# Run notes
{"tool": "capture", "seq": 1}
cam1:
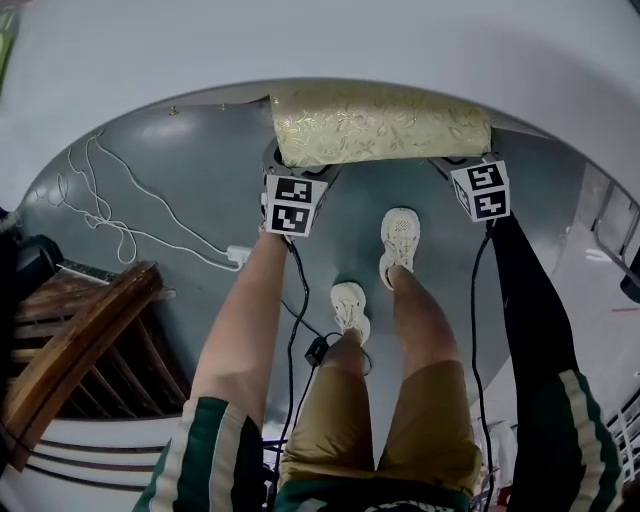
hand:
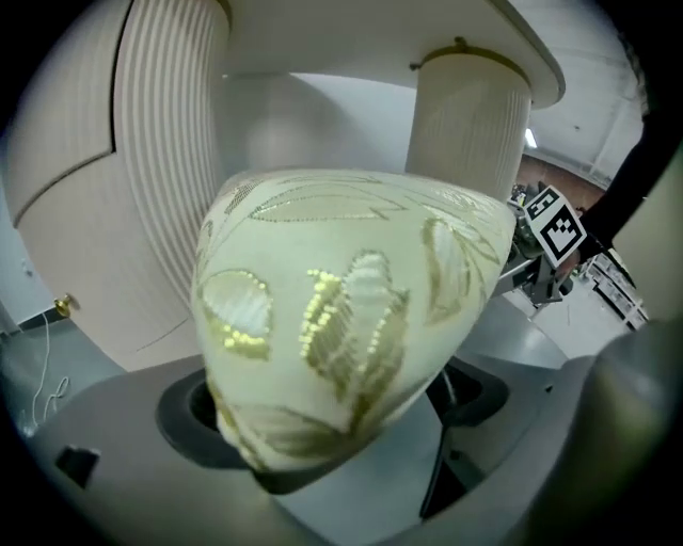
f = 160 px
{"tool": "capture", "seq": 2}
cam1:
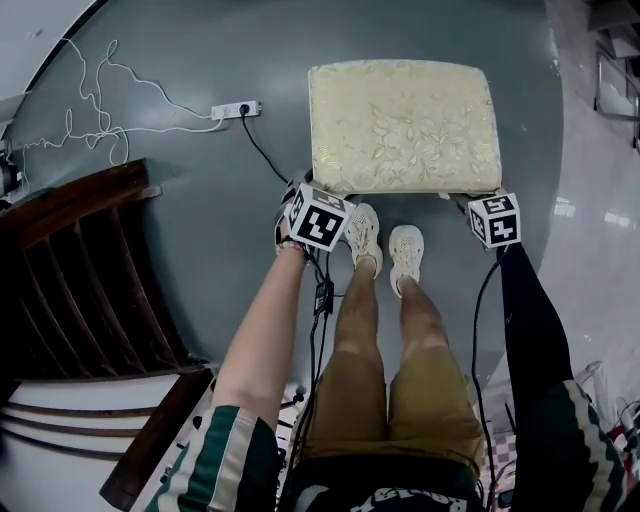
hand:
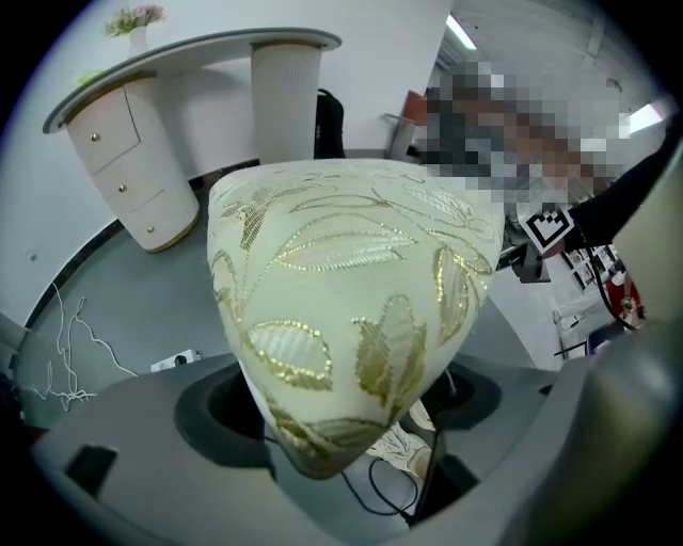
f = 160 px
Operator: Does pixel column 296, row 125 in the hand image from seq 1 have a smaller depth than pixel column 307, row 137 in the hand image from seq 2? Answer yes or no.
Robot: Yes
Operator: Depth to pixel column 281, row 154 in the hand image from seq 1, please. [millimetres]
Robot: About 465 mm
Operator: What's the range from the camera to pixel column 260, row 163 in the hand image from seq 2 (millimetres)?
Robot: About 513 mm
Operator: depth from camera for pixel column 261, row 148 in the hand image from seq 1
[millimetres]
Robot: About 425 mm
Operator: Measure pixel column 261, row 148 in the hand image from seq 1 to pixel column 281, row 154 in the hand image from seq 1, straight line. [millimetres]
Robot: About 68 mm
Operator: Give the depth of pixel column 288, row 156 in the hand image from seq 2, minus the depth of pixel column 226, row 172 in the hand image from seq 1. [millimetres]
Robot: 128 mm
